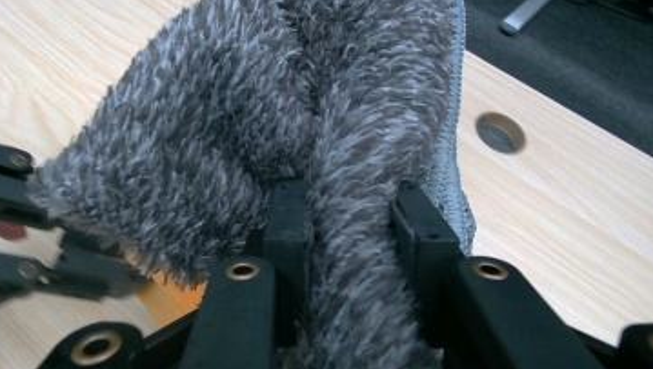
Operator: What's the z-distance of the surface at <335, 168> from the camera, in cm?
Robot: 9.7cm
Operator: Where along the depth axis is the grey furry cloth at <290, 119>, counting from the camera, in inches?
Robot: 4.5in
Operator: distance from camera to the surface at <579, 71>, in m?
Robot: 1.490m
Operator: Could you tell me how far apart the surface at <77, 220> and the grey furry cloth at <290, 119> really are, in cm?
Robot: 6.2cm
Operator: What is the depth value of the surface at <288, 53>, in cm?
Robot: 11.4cm
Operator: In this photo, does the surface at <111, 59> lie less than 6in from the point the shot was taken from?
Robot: no
